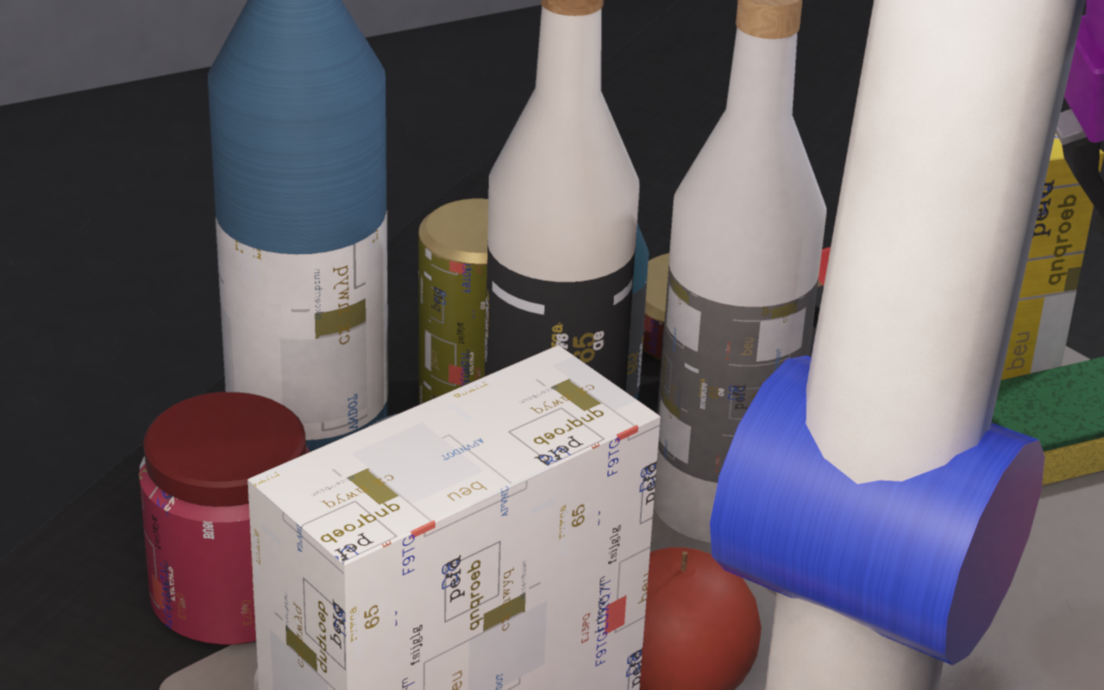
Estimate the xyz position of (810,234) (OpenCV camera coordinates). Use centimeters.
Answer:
(12.6, -5.4, 106.5)

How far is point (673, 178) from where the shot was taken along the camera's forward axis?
148.7 centimetres

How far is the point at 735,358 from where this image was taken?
3.581ft

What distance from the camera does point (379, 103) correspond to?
1.078 metres

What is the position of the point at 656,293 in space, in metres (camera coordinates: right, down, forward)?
(0.062, -0.031, 1.298)

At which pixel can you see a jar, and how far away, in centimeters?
(209, 508), 102.8 centimeters

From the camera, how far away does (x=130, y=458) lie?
1203 millimetres

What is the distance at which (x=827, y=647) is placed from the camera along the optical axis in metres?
0.864

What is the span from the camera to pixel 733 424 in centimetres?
111.4

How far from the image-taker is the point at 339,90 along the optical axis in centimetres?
105.5

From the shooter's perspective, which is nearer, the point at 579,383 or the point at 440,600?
the point at 440,600

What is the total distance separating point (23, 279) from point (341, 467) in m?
2.250

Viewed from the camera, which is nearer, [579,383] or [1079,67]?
[579,383]

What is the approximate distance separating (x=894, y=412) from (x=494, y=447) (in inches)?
6.43

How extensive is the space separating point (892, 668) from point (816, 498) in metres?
0.088

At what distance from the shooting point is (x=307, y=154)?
3.481 feet

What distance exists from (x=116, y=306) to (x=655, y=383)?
5.906 ft

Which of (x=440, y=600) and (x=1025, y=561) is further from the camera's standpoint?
(x=1025, y=561)
